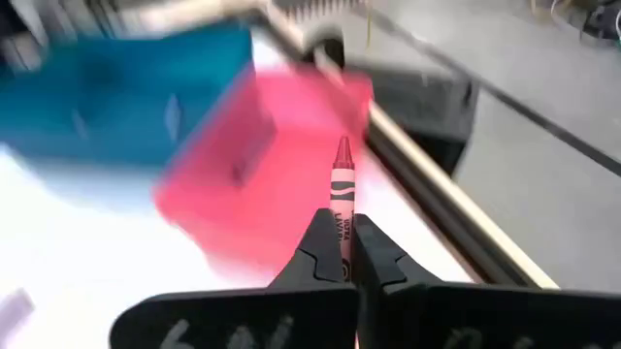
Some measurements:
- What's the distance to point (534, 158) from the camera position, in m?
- Approximately 1.318 meters.
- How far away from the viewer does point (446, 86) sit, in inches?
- Estimated at 32.0 inches.
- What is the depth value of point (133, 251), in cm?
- I'd say 27.8 centimeters.
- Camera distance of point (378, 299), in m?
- It's 0.066 meters away.
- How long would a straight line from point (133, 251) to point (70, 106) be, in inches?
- I get 9.9 inches.
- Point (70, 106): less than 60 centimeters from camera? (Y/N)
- Y
